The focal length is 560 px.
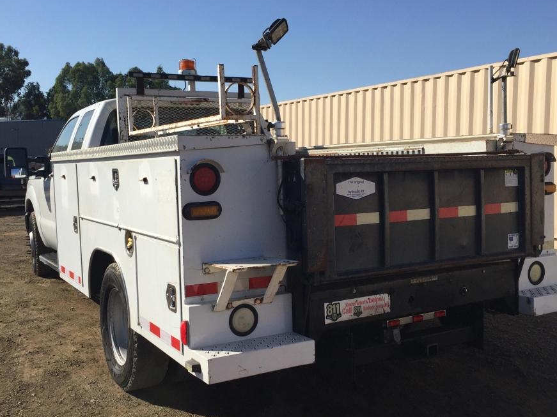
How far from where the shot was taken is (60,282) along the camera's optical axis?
25.1 feet

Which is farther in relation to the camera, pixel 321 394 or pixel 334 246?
pixel 321 394

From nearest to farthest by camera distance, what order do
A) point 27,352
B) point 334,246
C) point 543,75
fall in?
1. point 334,246
2. point 27,352
3. point 543,75

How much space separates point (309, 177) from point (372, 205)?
1.61 ft

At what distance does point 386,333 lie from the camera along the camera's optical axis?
3512 millimetres

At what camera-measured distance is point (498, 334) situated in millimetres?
5203

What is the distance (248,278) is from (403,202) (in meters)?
1.02

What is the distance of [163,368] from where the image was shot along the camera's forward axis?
149 inches

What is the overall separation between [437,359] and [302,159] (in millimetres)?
2556

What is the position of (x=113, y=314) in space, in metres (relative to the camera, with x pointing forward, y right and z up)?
(4.20, -1.25, -0.80)

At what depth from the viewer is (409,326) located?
368 cm

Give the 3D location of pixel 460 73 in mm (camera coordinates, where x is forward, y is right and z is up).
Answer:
(10413, 3380, 2512)

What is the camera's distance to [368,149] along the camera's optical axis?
205 inches

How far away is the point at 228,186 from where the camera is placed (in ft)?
9.71

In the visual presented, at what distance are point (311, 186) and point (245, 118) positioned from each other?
59 cm

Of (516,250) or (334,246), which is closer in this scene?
(334,246)

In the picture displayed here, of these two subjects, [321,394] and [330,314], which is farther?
[321,394]

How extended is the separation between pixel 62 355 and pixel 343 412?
2.58 metres

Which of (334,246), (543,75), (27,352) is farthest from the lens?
(543,75)

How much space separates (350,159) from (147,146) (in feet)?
3.78

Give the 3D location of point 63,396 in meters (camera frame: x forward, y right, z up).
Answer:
(3.99, -1.54, -1.35)

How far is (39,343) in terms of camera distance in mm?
5170

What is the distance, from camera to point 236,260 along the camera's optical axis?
2.94m
